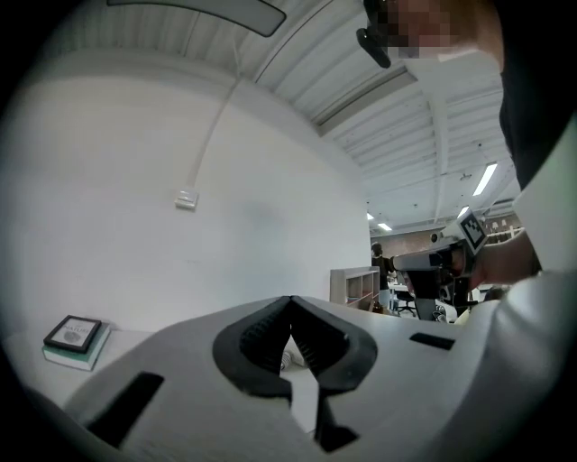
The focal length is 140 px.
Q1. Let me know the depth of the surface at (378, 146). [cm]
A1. 152.8 centimeters

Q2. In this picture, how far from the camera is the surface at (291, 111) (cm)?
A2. 111.8 centimeters

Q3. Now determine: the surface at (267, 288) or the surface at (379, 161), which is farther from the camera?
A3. the surface at (379, 161)

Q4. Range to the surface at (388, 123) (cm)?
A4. 114.9 centimeters

